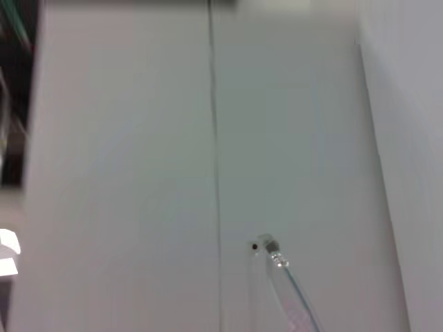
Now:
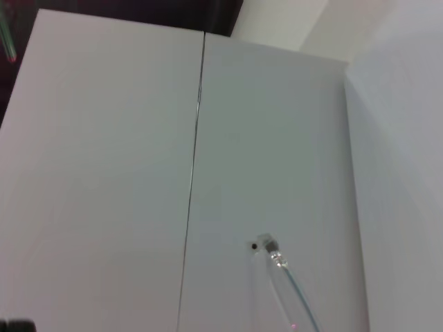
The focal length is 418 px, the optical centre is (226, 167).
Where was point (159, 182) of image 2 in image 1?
[183, 162]
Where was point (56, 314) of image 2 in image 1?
[104, 294]
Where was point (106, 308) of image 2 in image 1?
[148, 285]
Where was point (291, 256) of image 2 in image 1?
[317, 221]
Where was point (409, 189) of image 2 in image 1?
[432, 149]
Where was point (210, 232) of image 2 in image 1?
[237, 206]
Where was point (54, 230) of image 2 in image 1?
[91, 218]
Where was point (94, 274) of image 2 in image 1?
[133, 255]
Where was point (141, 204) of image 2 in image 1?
[169, 185]
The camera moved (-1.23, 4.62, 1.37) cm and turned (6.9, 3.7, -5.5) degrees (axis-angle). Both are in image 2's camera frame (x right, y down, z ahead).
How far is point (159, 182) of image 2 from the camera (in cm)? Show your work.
Match in image 1: (183, 162)
Lens distortion: small
With the camera's turn undone = (183, 162) rotated by (-6.9, -3.7, 5.5) degrees = (153, 207)
Parallax in y = 207 - 182 = 25 px
Pixels from centre = 207 - 167 = 40 px
Depth = (focal length · move down - pixels from centre · move ahead) / parallax = (418 · 4.62 - 40 · 1.37) / 25 = (1931.16 - 54.8) / 25 = 1876.36 / 25 = 75.1 cm
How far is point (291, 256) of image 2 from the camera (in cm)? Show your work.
Match in image 1: (317, 221)
Lens distortion: small
With the camera's turn undone = (317, 221) rotated by (-6.9, -3.7, 5.5) degrees = (283, 280)
Parallax in y = 280 - 256 = 24 px
Pixels from centre = 280 - 167 = 113 px
Depth = (focal length · move down - pixels from centre · move ahead) / parallax = (418 · 4.62 - 113 · 1.37) / 24 = (1931.16 - 154.81) / 24 = 1776.35 / 24 = 74.0 cm
